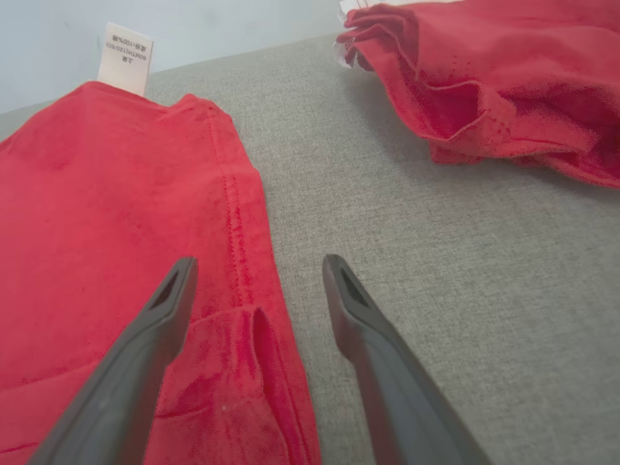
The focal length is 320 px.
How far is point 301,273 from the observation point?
0.12 meters

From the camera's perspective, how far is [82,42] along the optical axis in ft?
1.43

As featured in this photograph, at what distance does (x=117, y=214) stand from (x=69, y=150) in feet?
0.23

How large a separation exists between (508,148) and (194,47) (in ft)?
1.59

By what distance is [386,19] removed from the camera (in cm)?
14.0

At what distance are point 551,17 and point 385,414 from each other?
22.0 cm

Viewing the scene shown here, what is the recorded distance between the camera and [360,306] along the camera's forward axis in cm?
8.2

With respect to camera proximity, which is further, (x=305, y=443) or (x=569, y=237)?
(x=569, y=237)

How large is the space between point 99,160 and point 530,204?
0.637 feet

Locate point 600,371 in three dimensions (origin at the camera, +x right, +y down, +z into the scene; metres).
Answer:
(0.081, 0.039, 0.093)

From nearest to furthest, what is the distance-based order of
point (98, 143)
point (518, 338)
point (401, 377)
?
1. point (401, 377)
2. point (518, 338)
3. point (98, 143)

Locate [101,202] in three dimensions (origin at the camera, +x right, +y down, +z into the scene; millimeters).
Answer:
(-101, -15, 144)

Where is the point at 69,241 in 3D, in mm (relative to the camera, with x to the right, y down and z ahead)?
(-110, 4, 133)

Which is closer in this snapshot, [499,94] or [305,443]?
[305,443]

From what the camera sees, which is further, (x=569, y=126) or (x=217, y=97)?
(x=217, y=97)

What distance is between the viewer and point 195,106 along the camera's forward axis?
0.583 ft

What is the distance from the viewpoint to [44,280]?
0.12 metres

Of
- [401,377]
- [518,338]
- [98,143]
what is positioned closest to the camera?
[401,377]

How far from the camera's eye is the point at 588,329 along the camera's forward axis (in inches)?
3.97

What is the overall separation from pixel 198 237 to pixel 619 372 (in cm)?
14.1

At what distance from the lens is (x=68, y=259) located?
0.13 m

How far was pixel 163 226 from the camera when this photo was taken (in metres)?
0.13

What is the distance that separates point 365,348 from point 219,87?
0.21 m
